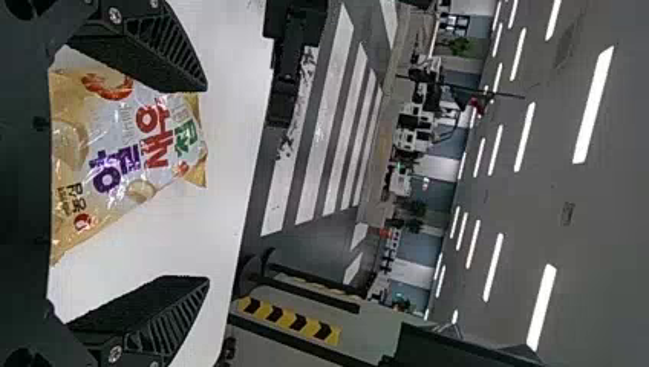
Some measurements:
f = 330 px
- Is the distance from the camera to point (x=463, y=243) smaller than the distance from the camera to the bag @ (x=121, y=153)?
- No
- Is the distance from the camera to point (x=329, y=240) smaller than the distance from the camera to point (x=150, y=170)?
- No
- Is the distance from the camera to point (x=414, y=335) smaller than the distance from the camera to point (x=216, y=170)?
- No
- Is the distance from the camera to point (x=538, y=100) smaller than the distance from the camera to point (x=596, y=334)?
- No
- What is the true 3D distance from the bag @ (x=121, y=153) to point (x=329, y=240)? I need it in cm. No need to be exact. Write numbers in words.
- Four hundred seventy-five centimetres
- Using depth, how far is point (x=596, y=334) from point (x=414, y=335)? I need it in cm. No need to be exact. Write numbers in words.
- Two hundred ten centimetres
